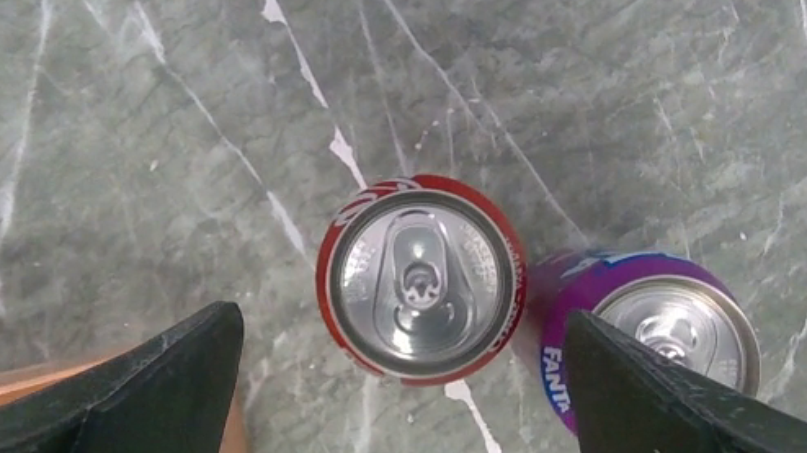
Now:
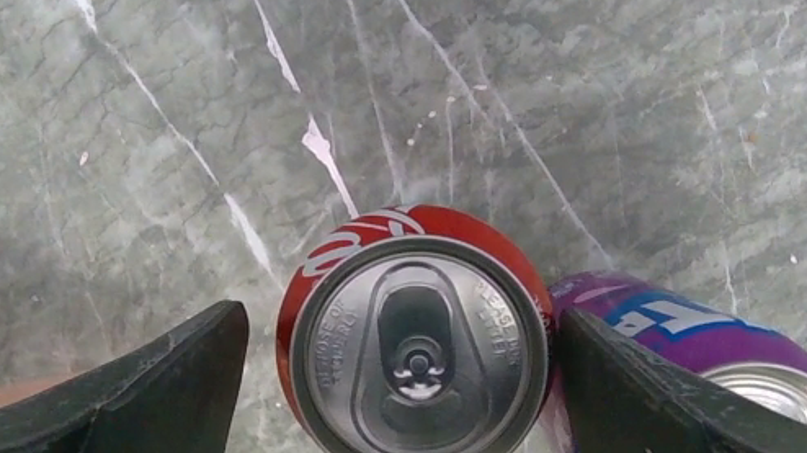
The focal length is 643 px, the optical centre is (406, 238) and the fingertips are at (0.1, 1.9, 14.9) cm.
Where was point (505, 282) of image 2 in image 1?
[483, 223]
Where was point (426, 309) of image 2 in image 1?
[425, 243]
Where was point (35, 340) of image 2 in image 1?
[112, 316]
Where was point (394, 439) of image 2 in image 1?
[404, 339]
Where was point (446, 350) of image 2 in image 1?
[441, 273]
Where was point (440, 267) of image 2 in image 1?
[435, 213]
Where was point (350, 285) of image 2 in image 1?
[369, 228]
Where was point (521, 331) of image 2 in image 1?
[496, 259]
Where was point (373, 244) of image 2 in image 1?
[385, 196]
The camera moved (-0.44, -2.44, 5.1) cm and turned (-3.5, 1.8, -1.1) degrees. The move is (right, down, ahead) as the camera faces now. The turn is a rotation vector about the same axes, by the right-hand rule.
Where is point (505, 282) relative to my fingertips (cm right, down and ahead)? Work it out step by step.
Match in image 1: (483, 223)
Lens distortion: small
With the camera's turn undone = (483, 223) rotated by (3.5, -1.8, 1.1) degrees = (463, 185)
Shift in y = 185 − 282 = -97 px
Pixels from centre = 185 − 238 = -53 px
Depth = (focal length × move down − pixels from centre × move ahead) / shift = (643 × (-2.44) − (-53) × 5.1) / (-97) = (-1568.92 − (-270.3)) / (-97) = -1298.62 / (-97) = 13.4 cm
Right of the camera = (x − centre x) × depth / focal length = (505 − 406) × 13.4 / 643 = 2.1 cm
Down from the camera = (y − centre y) × depth / focal length = (282 − 238) × 13.4 / 643 = 0.9 cm
From the fingertips = (right, down, depth) − fingertips = (2.1, 0.9, 13.4) − (0.1, 1.9, 14.9) = (2.0, -1.0, -1.5) cm
Between the fingers? maybe
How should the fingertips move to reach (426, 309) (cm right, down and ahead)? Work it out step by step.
Match in image 1: (425, 243)
Lens distortion: small
With the camera's turn undone = (425, 243) rotated by (3.5, -1.8, 1.1) degrees = (405, 204)
Shift in y = 204 − 309 = -105 px
Pixels from centre = 204 − 238 = -34 px
Depth = (focal length × move down − pixels from centre × move ahead) / shift = (643 × (-2.44) − (-34) × 5.1) / (-105) = (-1568.92 − (-173.4)) / (-105) = -1395.52 / (-105) = 13.3 cm
Right of the camera = (x − centre x) × depth / focal length = (426 − 406) × 13.3 / 643 = 0.4 cm
Down from the camera = (y − centre y) × depth / focal length = (309 − 238) × 13.3 / 643 = 1.5 cm
From the fingertips = (right, down, depth) − fingertips = (0.4, 1.5, 13.3) − (0.1, 1.9, 14.9) = (0.3, -0.4, -1.6) cm
Between the fingers? maybe
